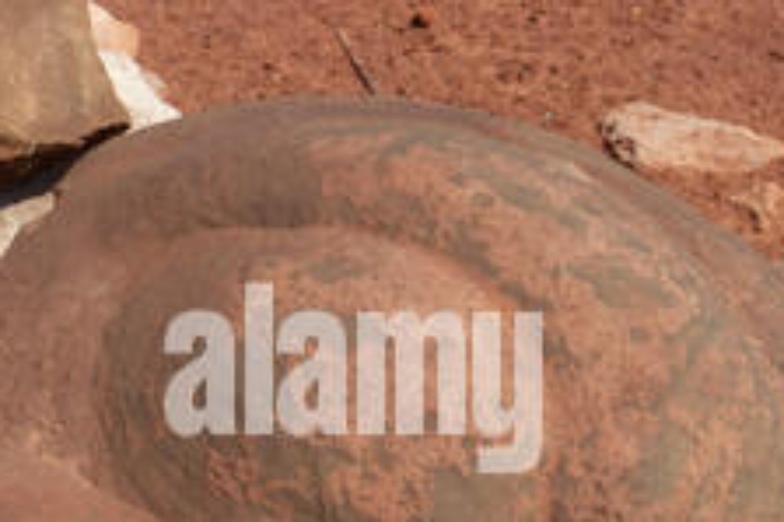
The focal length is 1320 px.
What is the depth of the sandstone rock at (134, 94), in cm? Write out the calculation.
Edges: (106, 49), (141, 129)
True span: about 17.1 cm
Span in the image = sqrt((141 - 106)^2 + (129 - 49)^2) = 87 px
Depth = focal length * true span / span in the image = 1320 * 17.1 / 87 = 259.4 cm
